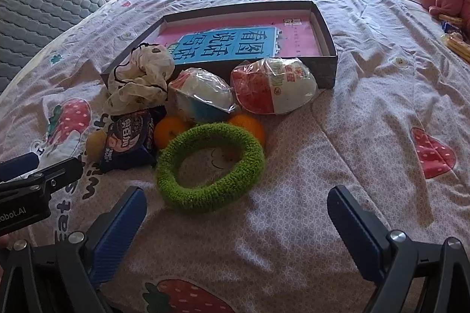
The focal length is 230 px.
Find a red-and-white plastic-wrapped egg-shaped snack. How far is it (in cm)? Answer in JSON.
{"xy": [270, 85], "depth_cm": 18.6}
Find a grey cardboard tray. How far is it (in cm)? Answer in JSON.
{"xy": [324, 64], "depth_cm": 21.7}
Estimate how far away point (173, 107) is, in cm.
21.1
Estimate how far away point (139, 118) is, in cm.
21.5
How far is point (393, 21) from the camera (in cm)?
35.3
